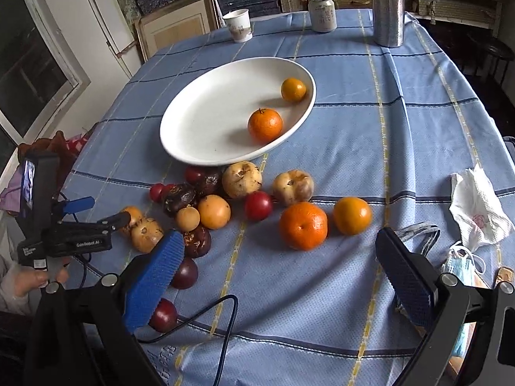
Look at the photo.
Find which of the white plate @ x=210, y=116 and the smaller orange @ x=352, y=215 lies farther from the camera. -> white plate
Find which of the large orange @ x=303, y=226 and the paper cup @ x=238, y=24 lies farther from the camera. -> paper cup
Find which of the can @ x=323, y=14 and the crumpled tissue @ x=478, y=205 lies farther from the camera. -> can
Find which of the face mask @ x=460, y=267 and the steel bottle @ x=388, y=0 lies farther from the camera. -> steel bottle
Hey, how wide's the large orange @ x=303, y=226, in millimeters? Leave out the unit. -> 44
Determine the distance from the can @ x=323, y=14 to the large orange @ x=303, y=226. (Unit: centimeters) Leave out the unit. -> 50.3
